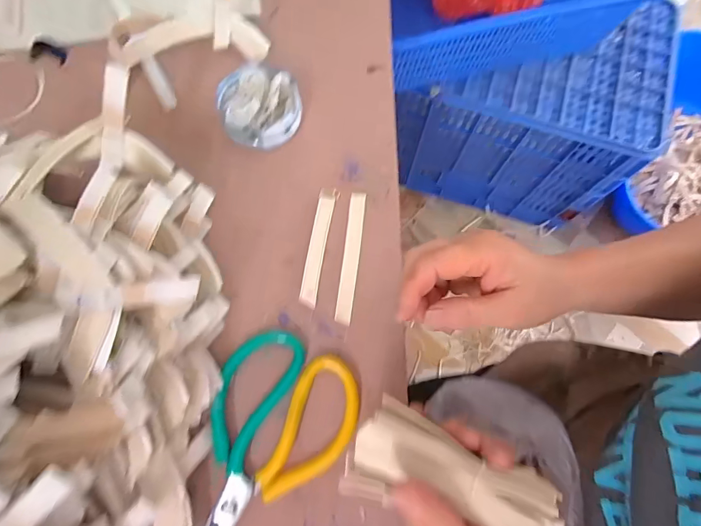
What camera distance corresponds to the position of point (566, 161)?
85.0cm

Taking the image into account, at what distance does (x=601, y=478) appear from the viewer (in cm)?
25.1

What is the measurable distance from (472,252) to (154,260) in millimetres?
205

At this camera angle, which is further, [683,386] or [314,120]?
[314,120]

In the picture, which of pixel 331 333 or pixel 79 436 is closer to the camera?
pixel 79 436

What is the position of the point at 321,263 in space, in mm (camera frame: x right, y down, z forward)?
(-24, 0, 337)

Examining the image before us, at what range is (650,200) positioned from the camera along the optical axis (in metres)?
1.040

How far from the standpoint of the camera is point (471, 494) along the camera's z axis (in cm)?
22.9

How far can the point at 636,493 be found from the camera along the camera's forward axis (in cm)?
21.8

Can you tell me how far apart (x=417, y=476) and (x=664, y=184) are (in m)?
1.149

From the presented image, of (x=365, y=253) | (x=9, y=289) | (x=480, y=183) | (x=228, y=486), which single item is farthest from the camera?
(x=480, y=183)

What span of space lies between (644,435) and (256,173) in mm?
339

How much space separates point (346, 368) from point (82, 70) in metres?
0.368

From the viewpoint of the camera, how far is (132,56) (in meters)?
0.364

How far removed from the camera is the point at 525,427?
0.307m

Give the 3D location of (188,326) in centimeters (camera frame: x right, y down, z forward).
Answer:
(-11.3, 4.4, 28.3)

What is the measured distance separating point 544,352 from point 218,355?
29.9 centimetres

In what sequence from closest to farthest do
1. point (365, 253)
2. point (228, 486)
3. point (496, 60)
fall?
point (228, 486) < point (365, 253) < point (496, 60)

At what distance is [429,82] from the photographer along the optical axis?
0.774 metres

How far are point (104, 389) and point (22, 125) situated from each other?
0.917 ft

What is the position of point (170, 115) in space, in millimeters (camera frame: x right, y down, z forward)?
(-162, -133, 365)

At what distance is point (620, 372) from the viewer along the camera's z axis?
0.371 m

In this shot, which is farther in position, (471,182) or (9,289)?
(471,182)
